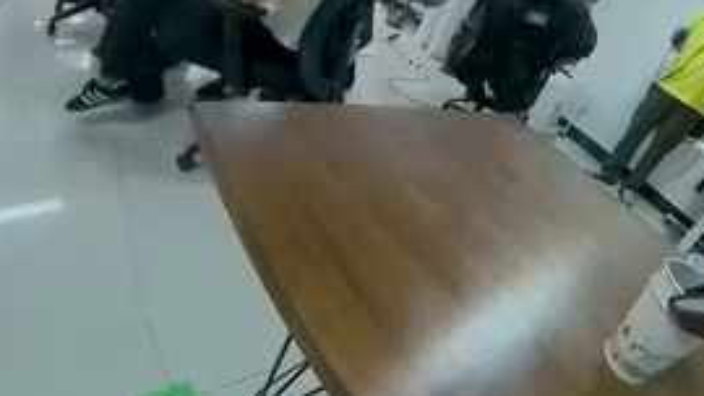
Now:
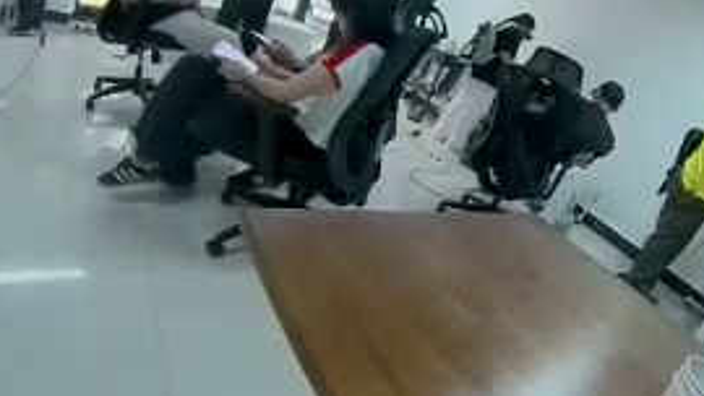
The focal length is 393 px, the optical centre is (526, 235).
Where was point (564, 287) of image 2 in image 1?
[544, 190]
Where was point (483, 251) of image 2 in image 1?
[458, 149]
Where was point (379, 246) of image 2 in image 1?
[344, 141]
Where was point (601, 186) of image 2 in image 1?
[586, 98]
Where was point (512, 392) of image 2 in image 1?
[486, 293]
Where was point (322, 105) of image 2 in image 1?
[291, 3]
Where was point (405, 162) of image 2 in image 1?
[383, 70]
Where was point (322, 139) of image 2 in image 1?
[291, 40]
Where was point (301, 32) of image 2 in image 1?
out of view
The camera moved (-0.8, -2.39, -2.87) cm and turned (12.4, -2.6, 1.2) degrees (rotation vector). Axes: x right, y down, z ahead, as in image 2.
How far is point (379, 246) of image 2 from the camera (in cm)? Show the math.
In image 1: (344, 141)
Lens distortion: too large to triangulate
Depth by eye ≈ 49.0 cm
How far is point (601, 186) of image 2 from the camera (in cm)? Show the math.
In image 1: (586, 98)
Lens distortion: small
With the camera's turn undone = (586, 98) rotated by (-12.4, 2.6, -1.2) degrees = (599, 186)
Shift in x = 599 - 601 = -2 px, too small to triangulate
Depth by eye ≈ 373.4 cm
